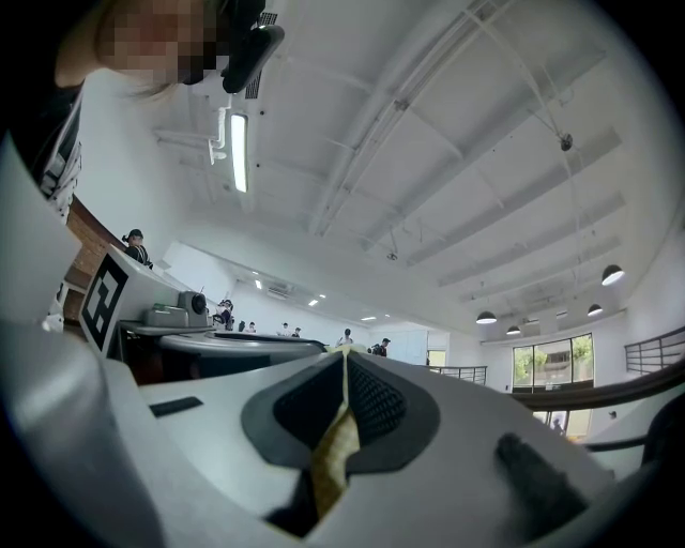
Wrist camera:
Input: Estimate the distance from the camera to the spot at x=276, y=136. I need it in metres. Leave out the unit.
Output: 1.78
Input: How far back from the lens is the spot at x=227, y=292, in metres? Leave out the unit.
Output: 4.81
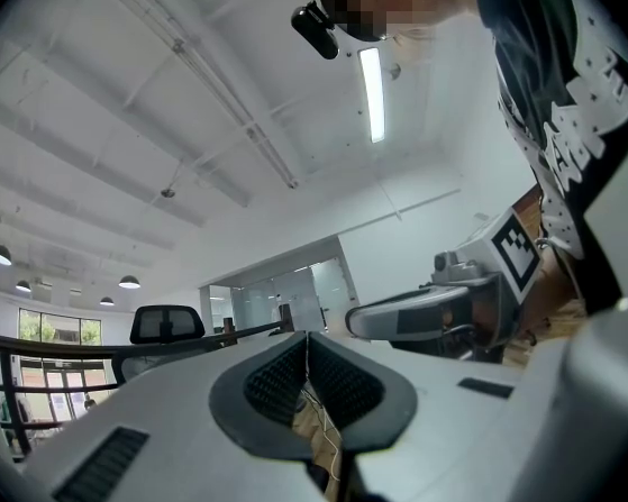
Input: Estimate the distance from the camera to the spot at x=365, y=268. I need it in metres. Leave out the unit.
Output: 2.55
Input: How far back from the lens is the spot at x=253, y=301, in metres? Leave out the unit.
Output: 5.25
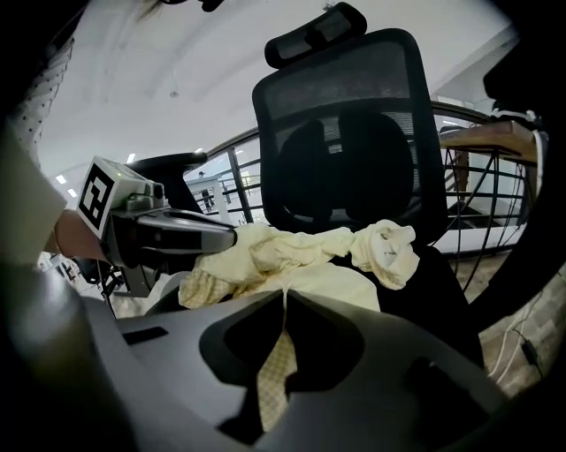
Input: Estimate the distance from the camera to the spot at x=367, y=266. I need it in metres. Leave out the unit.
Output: 0.20
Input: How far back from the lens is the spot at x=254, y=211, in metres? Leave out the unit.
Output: 1.17
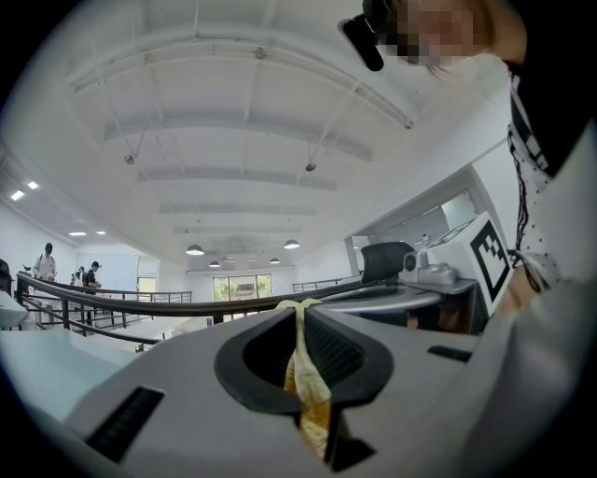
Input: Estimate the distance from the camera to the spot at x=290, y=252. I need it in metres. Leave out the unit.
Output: 6.88
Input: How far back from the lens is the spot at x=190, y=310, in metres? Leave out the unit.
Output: 0.62
